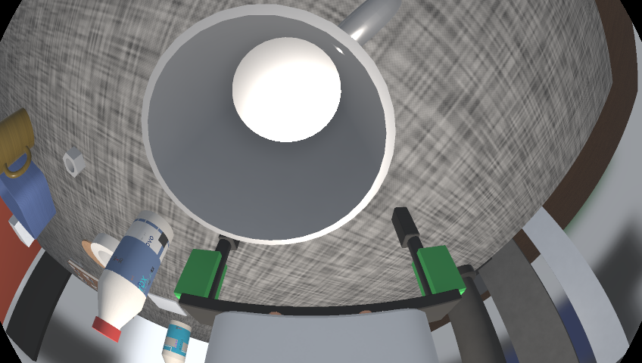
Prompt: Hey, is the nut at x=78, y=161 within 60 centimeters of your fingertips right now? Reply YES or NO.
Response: YES

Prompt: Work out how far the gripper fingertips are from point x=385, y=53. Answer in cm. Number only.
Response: 12.5

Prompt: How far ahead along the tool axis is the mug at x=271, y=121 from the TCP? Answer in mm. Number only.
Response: 50

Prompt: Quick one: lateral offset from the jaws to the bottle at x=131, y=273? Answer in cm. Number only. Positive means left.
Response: +18.2

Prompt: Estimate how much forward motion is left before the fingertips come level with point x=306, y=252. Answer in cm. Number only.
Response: 5.9

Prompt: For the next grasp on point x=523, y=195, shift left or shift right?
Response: right

